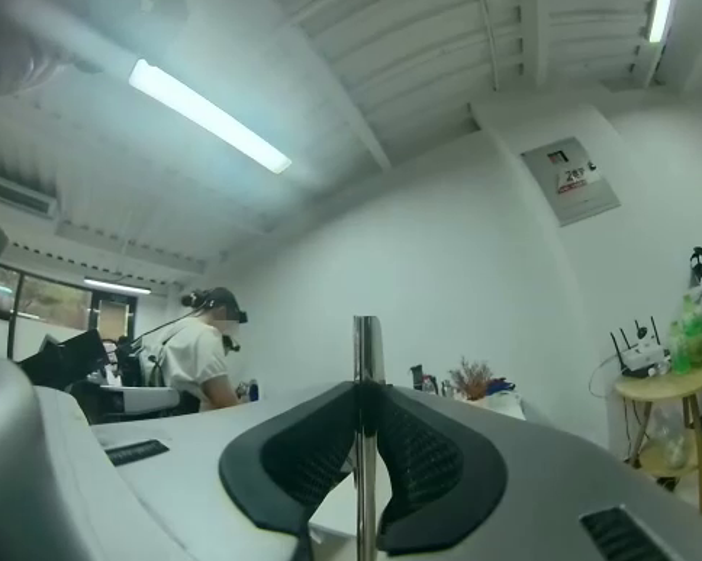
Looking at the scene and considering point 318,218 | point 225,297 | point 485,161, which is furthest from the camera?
point 318,218

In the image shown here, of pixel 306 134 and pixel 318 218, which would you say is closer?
pixel 306 134

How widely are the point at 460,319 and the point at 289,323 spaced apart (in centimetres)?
177.5

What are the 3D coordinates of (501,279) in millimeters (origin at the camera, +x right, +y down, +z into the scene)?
(1112, -4, 1414)

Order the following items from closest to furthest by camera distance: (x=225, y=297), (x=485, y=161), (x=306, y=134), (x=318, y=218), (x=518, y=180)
(x=225, y=297)
(x=518, y=180)
(x=485, y=161)
(x=306, y=134)
(x=318, y=218)

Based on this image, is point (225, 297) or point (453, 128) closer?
point (225, 297)

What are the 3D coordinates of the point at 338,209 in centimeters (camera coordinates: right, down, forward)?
(-14.5, -80.2, 239.6)

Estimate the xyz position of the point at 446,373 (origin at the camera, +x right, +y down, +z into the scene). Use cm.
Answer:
(70.9, 71.1, 150.1)

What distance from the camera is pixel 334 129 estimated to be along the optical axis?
1.840 meters

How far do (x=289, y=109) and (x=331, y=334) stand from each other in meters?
2.100

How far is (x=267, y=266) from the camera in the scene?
2852mm

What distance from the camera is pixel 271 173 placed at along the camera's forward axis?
7.360ft

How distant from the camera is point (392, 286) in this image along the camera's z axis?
187.3cm

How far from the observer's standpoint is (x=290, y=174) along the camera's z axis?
2.305 meters

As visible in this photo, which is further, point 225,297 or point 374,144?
point 374,144

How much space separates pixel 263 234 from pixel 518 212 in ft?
9.982

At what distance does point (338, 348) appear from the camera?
2.029m

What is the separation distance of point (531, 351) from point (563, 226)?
88.3 centimetres

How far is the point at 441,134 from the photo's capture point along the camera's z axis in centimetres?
195.1

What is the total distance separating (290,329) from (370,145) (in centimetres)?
207.8

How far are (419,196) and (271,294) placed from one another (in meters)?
2.053

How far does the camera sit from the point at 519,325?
128.8cm

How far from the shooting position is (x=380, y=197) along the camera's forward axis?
2126 millimetres
